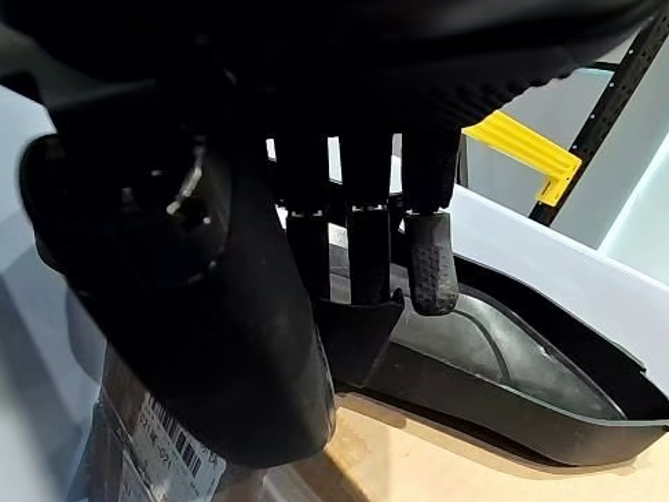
Which of the spot at (443, 28) and the spot at (406, 439) is at the greater distance from the camera?
Answer: Depth comparison of the spot at (443, 28) and the spot at (406, 439): the farther is the spot at (406, 439).
Depth check: is the spot at (251, 292) in front of the spot at (408, 484) from the camera's point of view? (Y/N)
Answer: Y
Work out whether the spot at (474, 416) or the spot at (234, 262) is the more distant one.
Answer: For the spot at (474, 416) versus the spot at (234, 262), the deeper object is the spot at (474, 416).
What is the depth value of the spot at (457, 450)?
Answer: Seen from the camera, the spot at (457, 450) lies at a depth of 129 millimeters.
Could you work out the distance between the spot at (234, 262) and the spot at (251, 292)?
Answer: The distance from the spot at (234, 262) to the spot at (251, 292) is 6 millimeters.
